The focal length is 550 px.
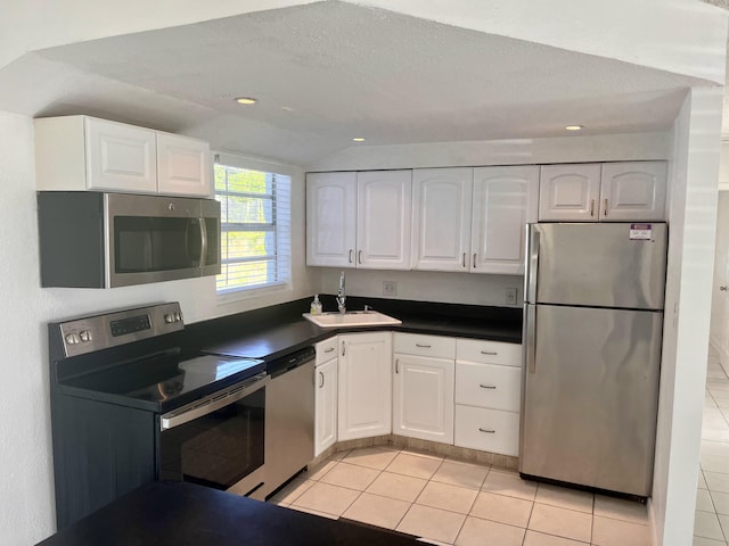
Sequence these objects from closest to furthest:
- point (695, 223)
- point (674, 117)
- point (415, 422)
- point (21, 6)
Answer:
1. point (21, 6)
2. point (695, 223)
3. point (674, 117)
4. point (415, 422)

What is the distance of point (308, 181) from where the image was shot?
4246 millimetres

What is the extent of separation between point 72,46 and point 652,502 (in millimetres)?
3403

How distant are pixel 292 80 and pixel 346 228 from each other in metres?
2.05

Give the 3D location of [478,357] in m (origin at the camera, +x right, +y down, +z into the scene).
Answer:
(0.73, 0.54, 3.52)

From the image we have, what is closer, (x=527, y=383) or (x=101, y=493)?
(x=101, y=493)

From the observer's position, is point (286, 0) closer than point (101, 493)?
Yes

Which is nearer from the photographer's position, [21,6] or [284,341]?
[21,6]

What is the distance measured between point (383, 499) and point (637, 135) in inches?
104

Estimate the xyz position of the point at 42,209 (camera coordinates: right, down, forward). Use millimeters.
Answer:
(-1321, -260, 2256)

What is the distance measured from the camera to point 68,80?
2066mm

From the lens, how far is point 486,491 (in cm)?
325

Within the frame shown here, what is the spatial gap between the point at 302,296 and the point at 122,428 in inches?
87.6

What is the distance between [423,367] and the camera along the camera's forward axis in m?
3.69

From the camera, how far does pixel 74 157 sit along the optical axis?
216 centimetres

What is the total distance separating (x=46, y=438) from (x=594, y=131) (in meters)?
3.27

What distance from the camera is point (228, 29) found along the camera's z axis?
5.19ft

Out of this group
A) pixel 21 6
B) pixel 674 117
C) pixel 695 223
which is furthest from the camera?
pixel 674 117

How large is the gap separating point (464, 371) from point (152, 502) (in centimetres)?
237

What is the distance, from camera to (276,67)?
1971 millimetres

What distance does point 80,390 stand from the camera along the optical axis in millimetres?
2271

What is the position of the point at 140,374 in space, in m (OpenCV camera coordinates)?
(-1.01, 0.46, 2.49)

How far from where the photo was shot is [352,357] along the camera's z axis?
365 cm
